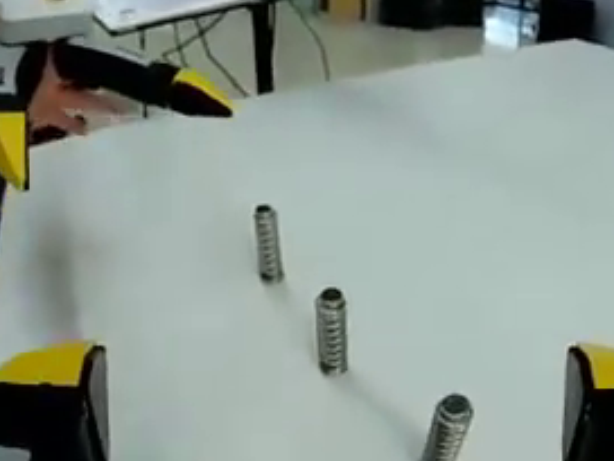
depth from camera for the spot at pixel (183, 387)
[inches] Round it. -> 10
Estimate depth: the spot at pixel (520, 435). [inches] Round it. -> 8
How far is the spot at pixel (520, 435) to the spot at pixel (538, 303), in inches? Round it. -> 4
